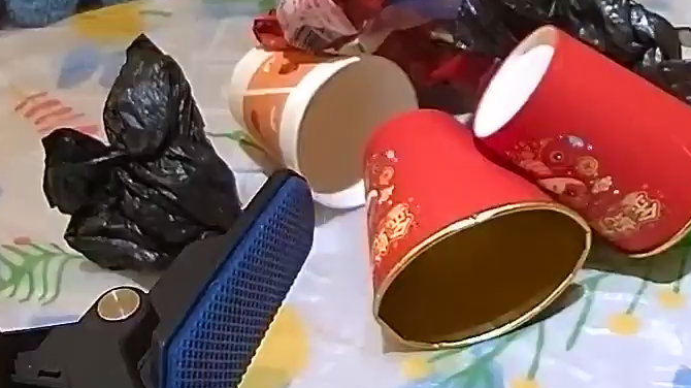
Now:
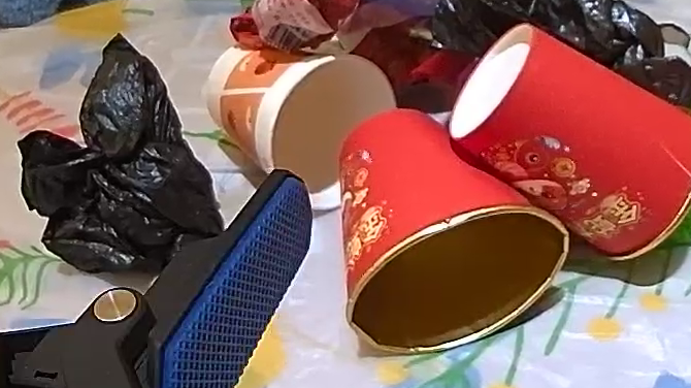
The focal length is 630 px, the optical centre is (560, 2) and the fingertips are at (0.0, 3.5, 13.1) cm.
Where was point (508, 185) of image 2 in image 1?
[532, 183]
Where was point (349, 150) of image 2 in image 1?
[373, 149]
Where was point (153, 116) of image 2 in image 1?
[177, 114]
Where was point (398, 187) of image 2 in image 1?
[423, 185]
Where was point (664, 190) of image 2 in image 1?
[684, 189]
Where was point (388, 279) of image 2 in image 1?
[413, 275]
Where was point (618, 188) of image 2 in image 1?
[638, 186]
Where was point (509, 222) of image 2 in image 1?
[534, 219]
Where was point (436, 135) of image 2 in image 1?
[460, 134]
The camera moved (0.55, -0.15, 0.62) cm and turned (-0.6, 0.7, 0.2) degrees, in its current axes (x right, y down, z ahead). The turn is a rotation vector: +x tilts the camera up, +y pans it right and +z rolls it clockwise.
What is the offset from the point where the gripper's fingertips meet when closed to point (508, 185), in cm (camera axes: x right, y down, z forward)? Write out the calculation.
In image 1: (532, 183)
Lens distortion: small
Corrected for the turn = (532, 183) rotated by (0.6, -0.7, -0.2) degrees = (525, 176)
Parallax in x = 525 - 508 = 17 px
Pixels from centre = 525 - 560 = -35 px
Depth = (focal length · move right - pixels from centre · move ahead) / parallax = (630 · 0.55 - (-35) · 0.62) / 17 = (346.5 - (-21.7)) / 17 = 368.2 / 17 = 21.7 cm
Right of the camera ≈ -1.8 cm
Down from the camera ≈ 6.5 cm
Offset = (right, down, depth) - fingertips = (-1.8, 6.5, 21.7) - (0.0, 3.5, 13.1) = (-1.8, 3.0, 8.6) cm
If I closed now, would that point be between the fingertips? no
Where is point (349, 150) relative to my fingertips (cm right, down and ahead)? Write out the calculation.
In image 1: (373, 149)
Lens distortion: too large to triangulate
Estimated depth ≈ 24.0 cm
Right of the camera ≈ -8.6 cm
Down from the camera ≈ 6.0 cm
Offset = (right, down, depth) - fingertips = (-8.6, 6.0, 24.0) - (0.0, 3.5, 13.1) = (-8.6, 2.5, 10.9) cm
If I closed now, would that point be between the fingertips? no
